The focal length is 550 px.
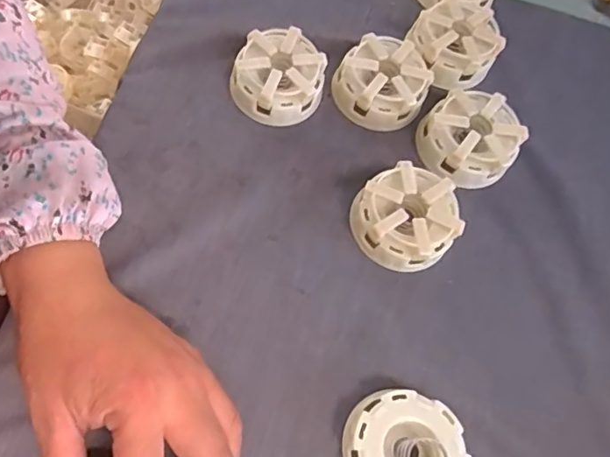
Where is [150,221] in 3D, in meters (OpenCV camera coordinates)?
(-0.103, -0.004, 0.353)

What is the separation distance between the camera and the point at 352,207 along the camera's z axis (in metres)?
0.367

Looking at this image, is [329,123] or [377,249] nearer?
[377,249]

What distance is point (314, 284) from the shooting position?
35.3cm

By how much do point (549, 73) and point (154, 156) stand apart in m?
0.303

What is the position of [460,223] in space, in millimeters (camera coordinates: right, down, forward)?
(95, -3, 354)

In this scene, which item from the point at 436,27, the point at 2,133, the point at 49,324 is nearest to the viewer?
the point at 49,324

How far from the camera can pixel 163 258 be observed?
344mm

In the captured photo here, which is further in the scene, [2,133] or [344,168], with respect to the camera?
[344,168]

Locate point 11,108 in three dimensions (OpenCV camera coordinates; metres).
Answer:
(-0.166, -0.068, 0.290)

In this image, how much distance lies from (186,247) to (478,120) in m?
0.218

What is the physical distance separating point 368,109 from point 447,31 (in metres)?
0.087

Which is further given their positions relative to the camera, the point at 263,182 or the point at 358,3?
the point at 358,3

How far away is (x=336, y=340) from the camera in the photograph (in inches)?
13.52

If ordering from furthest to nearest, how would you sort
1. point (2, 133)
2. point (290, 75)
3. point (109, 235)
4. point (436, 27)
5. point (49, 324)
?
point (436, 27) → point (290, 75) → point (109, 235) → point (2, 133) → point (49, 324)

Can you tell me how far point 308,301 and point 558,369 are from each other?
6.38 inches

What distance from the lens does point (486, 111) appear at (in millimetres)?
396

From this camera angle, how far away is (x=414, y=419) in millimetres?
319

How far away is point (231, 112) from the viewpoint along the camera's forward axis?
15.51 inches

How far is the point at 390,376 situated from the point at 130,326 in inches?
6.31

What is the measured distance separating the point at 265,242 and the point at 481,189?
158 millimetres

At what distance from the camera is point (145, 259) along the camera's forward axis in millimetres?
341

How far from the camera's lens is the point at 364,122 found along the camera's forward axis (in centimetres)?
40.4
